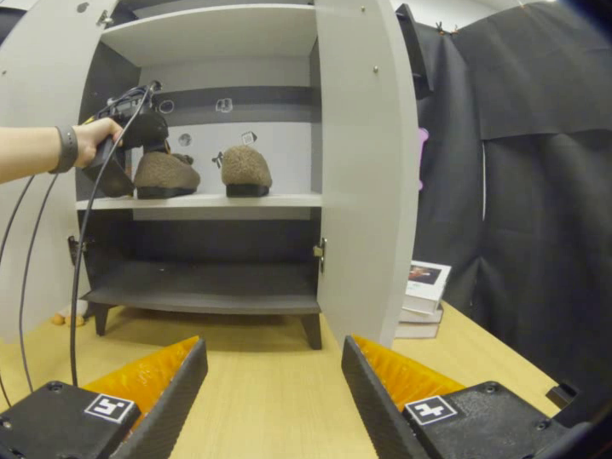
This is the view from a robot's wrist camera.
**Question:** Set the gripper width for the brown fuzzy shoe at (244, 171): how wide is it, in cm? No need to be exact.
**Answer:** 7 cm

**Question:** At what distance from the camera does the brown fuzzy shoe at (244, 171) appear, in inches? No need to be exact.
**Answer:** 15 in

